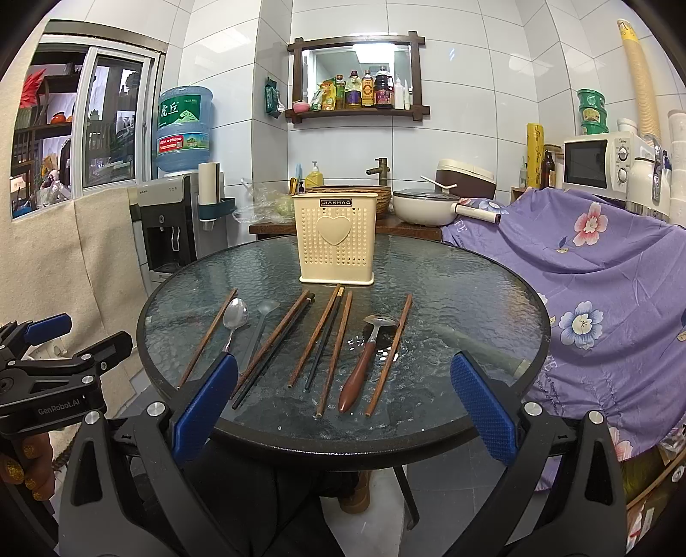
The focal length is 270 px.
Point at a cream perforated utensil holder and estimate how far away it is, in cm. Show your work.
Pixel: (335, 238)
Edges: (331, 283), (335, 193)
Span in pixels = sqrt((335 - 331)^2 + (283 - 193)^2) = 90 px
Real span ≈ 15.8 cm
Depth = focal length * real span / span in pixels = 270 * 15.8 / 90 = 47.4 cm
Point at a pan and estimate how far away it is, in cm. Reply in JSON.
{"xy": [425, 205], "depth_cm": 92.9}
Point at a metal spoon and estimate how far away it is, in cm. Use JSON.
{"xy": [234, 318], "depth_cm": 33.3}
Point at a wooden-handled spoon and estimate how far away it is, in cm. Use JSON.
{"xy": [362, 364], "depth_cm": 24.7}
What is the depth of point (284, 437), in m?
0.17
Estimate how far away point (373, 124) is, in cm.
124.4
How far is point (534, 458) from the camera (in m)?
0.04
